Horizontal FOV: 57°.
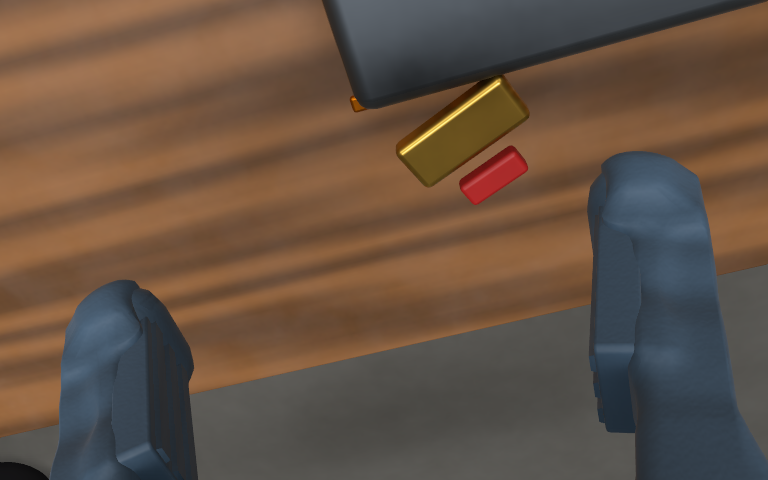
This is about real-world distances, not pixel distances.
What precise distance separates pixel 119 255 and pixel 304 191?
12.0 cm

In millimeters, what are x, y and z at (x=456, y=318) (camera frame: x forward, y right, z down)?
(451, 47, 51)

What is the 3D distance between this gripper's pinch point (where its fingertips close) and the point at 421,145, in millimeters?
150

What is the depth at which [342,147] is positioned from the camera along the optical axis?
0.381 metres

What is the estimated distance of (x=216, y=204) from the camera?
39.9 centimetres

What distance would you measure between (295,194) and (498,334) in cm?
126.6

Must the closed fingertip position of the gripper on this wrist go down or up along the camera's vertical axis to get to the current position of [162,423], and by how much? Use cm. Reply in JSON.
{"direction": "down", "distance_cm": 2.1}

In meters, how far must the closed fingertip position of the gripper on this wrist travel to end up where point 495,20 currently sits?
0.147

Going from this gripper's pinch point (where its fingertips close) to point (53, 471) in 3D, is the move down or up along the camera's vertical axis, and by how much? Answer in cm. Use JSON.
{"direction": "down", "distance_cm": 2.6}

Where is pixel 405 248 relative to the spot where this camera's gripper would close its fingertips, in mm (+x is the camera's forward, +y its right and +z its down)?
(297, 14, 0)

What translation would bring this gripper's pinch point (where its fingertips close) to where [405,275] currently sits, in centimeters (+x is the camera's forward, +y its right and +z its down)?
(30.8, 1.5, 1.7)

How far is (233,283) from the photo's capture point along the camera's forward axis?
43.2 cm

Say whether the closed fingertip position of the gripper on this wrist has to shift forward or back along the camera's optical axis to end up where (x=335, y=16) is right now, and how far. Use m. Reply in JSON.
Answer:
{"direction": "forward", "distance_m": 0.115}

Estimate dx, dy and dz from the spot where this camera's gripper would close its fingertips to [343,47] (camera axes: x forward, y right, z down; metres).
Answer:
(0.122, -0.013, -0.072)

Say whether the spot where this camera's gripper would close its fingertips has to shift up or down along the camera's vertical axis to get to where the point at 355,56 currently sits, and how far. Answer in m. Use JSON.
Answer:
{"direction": "up", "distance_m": 0.069}

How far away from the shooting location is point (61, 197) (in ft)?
1.295

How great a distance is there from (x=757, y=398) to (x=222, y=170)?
1.744 metres

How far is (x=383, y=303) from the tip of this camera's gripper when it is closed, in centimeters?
32.2

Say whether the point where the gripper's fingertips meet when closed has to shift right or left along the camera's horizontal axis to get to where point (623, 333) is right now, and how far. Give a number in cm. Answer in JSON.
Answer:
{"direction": "right", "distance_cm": 3.0}

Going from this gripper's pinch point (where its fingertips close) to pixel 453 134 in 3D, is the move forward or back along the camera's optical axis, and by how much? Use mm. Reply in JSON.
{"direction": "forward", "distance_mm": 141}
